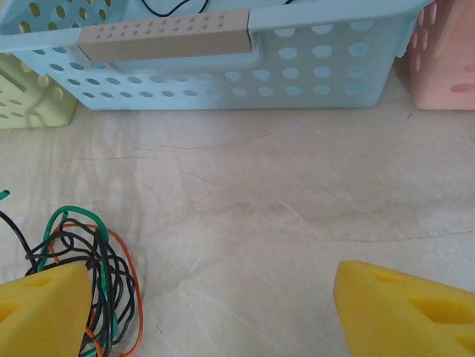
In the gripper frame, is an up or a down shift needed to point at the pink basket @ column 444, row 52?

up

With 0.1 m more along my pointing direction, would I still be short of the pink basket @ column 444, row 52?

no

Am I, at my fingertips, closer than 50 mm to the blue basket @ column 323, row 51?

no

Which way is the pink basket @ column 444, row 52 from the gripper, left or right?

right

